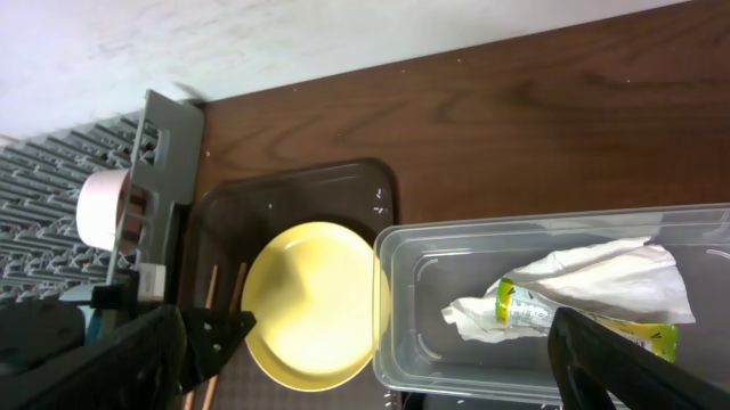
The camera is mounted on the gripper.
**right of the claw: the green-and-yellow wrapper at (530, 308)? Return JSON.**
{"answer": true}

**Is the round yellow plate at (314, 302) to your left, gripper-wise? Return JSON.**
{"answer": true}

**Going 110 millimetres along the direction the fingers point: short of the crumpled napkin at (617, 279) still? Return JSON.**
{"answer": true}

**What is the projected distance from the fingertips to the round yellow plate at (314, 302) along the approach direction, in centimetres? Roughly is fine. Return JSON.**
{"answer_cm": 27}

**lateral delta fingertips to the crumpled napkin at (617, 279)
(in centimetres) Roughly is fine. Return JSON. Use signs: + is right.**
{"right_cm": 22}

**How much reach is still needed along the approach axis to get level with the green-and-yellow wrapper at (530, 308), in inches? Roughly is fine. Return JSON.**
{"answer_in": 7}

